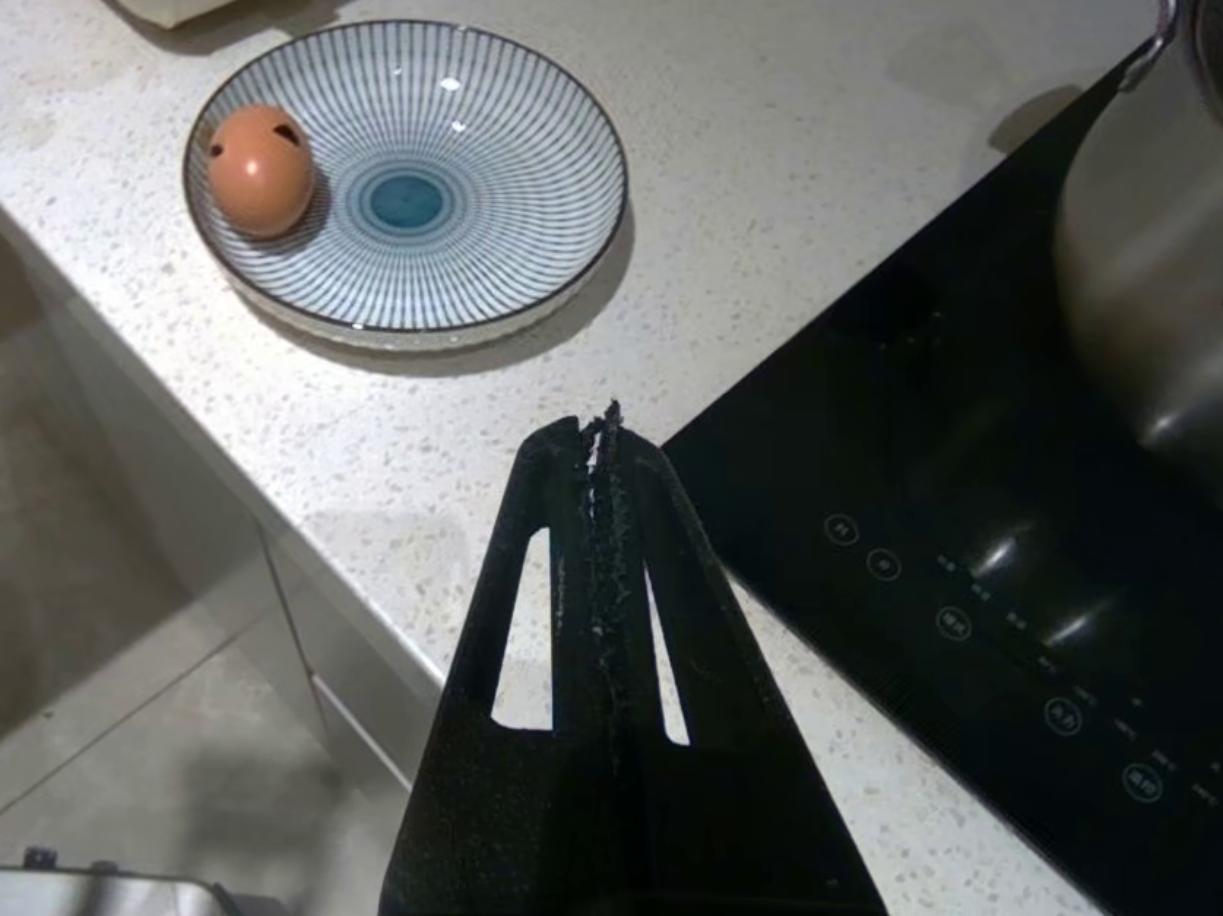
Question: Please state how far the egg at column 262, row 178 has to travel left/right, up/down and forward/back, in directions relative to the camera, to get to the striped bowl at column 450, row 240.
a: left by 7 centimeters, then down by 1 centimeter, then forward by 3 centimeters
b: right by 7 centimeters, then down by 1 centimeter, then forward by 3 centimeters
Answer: b

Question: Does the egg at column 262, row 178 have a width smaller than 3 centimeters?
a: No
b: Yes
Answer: a

